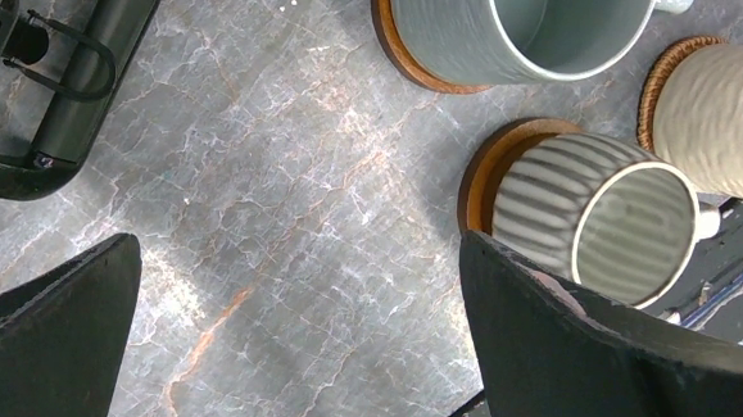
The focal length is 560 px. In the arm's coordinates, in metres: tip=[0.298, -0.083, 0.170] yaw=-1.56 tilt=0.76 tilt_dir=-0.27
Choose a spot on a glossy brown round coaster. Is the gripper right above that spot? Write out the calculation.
Glossy brown round coaster: at (406, 63)
Spot straight below the gripper: (223, 162)
Error right in the picture ~ 0.103 m
Error up in the picture ~ 0.054 m
Picture right, in the arm's axes = (cos(yaw), sin(yaw)) = (cos(-1.56), sin(-1.56)) = (0.011, -1.000)
Picture up, in the arm's axes = (-sin(yaw), cos(yaw)) = (1.000, 0.011)
Move = error right * picture right + error up * picture up = 0.103 * (0.011, -1.000) + 0.054 * (1.000, 0.011) = (0.055, -0.102) m
New position = tip + move = (0.298, -0.083) + (0.055, -0.102) = (0.353, -0.185) m
Distance to move = sqrt(0.055**2 + (-0.102)**2) = 0.116 m
Lined up (within 0.02 m)? 0.116 >= 0.02, so no
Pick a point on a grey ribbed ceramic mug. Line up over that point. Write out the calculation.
Grey ribbed ceramic mug: at (569, 211)
Spot straight below the gripper: (223, 162)
Error right in the picture ~ 0.167 m
Error up in the picture ~ -0.022 m
Picture right, in the arm's axes = (cos(yaw), sin(yaw)) = (cos(-1.56), sin(-1.56)) = (0.011, -1.000)
Picture up, in the arm's axes = (-sin(yaw), cos(yaw)) = (1.000, 0.011)
Move = error right * picture right + error up * picture up = 0.167 * (0.011, -1.000) + (-0.022) * (1.000, 0.011) = (-0.020, -0.167) m
New position = tip + move = (0.298, -0.083) + (-0.020, -0.167) = (0.278, -0.250) m
Distance to move = sqrt((-0.020)**2 + (-0.167)**2) = 0.168 m
Already lined up (within 0.02 m)? 0.168 >= 0.02, so no
